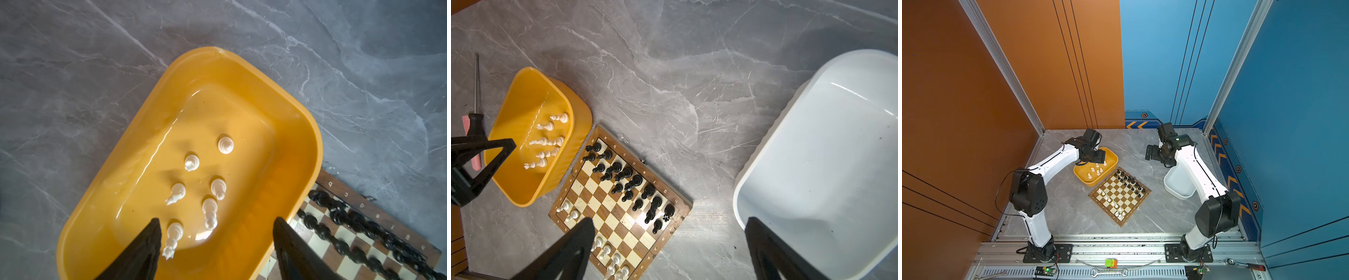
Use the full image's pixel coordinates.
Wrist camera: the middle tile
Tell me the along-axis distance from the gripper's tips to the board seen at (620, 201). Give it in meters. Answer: 0.164
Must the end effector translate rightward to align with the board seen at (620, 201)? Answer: no
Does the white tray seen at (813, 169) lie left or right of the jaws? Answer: right
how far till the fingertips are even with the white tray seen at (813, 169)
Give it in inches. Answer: 5.0
